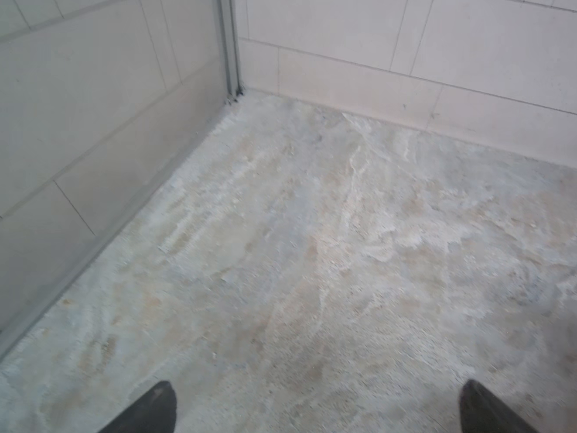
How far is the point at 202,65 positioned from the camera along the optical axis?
54.8cm

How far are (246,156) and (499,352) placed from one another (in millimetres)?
399

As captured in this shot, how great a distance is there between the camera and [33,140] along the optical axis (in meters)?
0.331

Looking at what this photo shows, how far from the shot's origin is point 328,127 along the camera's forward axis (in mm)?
526

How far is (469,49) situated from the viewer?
1.495 feet

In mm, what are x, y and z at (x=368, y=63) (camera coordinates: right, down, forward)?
(146, -257, 525)

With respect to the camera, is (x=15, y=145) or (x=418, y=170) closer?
(x=15, y=145)

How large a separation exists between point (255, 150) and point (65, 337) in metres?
0.315

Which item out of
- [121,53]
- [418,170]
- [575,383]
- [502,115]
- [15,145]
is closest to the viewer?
[575,383]

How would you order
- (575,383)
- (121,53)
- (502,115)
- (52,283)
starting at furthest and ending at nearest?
1. (502,115)
2. (121,53)
3. (52,283)
4. (575,383)

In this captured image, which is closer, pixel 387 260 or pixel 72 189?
pixel 387 260

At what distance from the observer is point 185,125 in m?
0.542

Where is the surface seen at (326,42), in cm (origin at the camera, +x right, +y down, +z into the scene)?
(7.1, -28.9, 53.1)

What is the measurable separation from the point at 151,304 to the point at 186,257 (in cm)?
5.8

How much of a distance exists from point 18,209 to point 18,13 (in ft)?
0.567

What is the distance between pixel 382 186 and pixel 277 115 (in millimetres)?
235

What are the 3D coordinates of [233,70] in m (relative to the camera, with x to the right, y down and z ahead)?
(-0.108, -0.271, 0.612)

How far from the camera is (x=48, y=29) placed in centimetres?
32.4

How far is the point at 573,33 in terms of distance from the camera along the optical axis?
1.299 ft

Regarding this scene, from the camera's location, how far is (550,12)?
1.293 ft

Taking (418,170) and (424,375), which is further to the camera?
(418,170)

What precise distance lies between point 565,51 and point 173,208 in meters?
0.605

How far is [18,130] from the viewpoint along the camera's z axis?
318 millimetres
